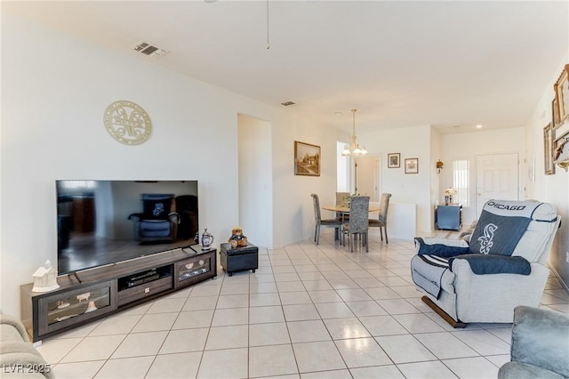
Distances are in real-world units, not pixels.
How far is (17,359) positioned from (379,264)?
3.86 metres

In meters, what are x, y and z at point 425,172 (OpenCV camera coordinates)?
(3.43, -0.42, 6.54)

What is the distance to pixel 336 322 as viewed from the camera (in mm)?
2328

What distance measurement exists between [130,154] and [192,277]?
1.54m

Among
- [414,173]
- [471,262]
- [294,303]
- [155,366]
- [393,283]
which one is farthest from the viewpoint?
[414,173]

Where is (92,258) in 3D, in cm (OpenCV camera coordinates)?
(-174, 62, 243)

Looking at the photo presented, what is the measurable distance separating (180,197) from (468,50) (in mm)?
3511

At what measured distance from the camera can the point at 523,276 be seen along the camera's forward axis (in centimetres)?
214

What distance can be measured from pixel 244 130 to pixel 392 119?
10.6ft

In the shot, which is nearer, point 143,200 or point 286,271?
point 143,200

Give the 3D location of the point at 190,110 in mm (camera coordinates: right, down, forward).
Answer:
(-1236, -1037, 3543)

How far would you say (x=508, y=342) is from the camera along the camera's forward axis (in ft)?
6.60

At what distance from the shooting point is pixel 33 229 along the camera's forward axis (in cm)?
228

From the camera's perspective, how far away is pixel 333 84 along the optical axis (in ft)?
12.3

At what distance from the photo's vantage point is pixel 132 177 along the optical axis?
2.92m

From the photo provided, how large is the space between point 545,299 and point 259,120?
455cm

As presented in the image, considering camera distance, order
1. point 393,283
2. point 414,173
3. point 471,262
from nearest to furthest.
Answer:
point 471,262
point 393,283
point 414,173

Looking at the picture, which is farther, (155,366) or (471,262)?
(471,262)

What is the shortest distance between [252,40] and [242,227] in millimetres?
3501

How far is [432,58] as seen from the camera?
2.99 meters

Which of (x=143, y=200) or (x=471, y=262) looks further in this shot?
(x=143, y=200)

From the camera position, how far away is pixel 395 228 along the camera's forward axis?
19.5 ft

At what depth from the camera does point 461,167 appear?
25.2 ft
